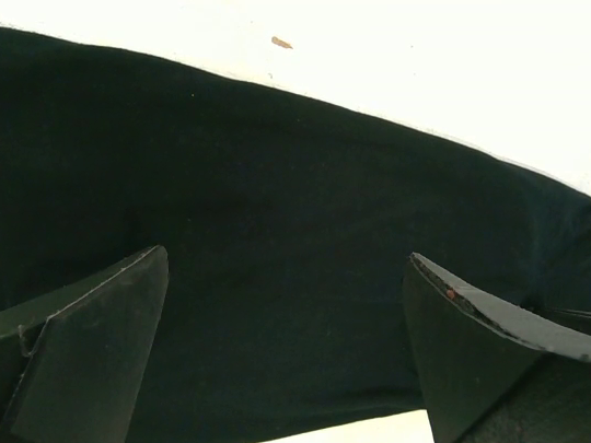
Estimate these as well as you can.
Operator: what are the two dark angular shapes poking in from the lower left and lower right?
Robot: They look like the fingers of the gripper the camera is mounted on.
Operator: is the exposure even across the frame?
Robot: No, the bright areas look washed out while the dark areas show very little detail.
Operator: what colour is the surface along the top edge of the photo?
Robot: White or off-white.
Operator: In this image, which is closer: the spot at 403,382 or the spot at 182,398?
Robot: The closer one is the spot at 182,398.
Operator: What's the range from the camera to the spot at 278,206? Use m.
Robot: The depth is 0.243 m.
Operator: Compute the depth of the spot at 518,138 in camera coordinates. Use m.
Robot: Its depth is about 0.341 m.
